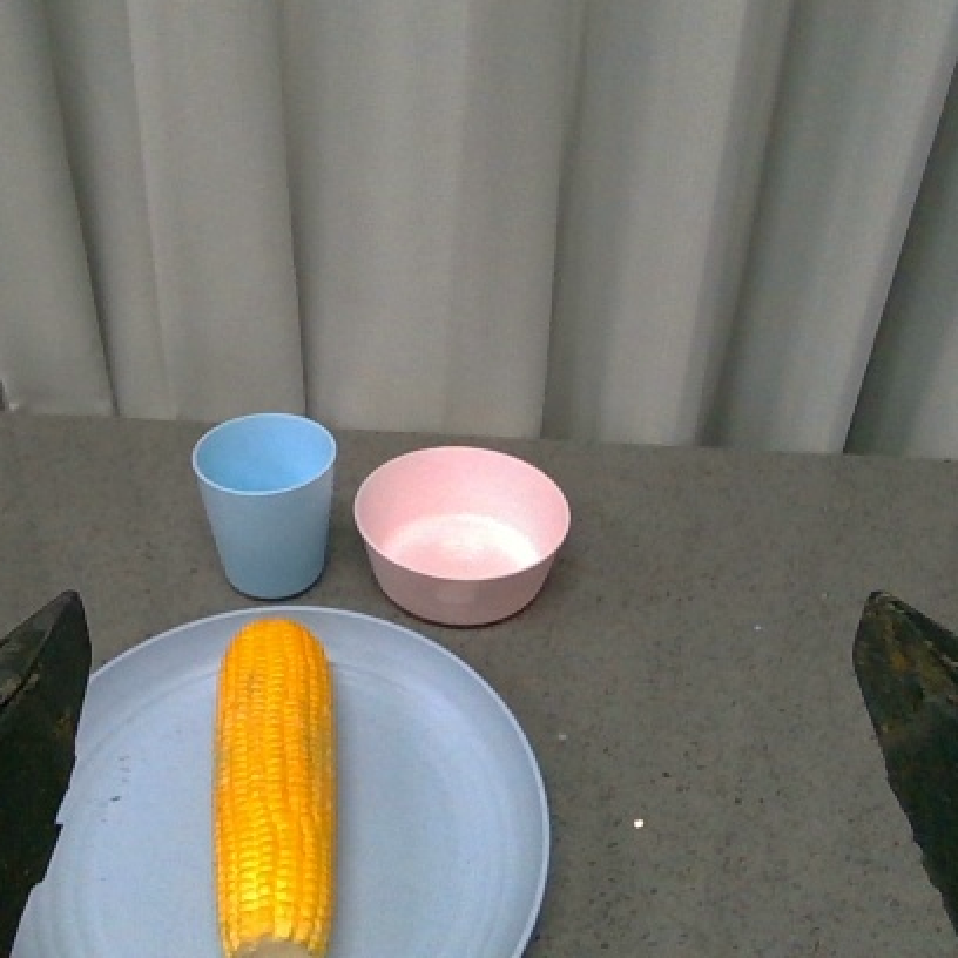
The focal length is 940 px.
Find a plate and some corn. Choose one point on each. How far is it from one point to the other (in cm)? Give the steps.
Plate: pixel (440, 869), depth ≈ 37.7 cm
Corn: pixel (273, 745), depth ≈ 37.9 cm
Offset across the image ≈ 8.4 cm
Depth offset = 37.9 - 37.7 = 0.2 cm
Distance = √(offset across the image² + depth offset²) = √(8.4² + 0.2²) = 8.4 cm
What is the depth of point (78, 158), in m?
0.61
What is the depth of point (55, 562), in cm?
55.9
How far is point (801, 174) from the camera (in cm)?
59.5
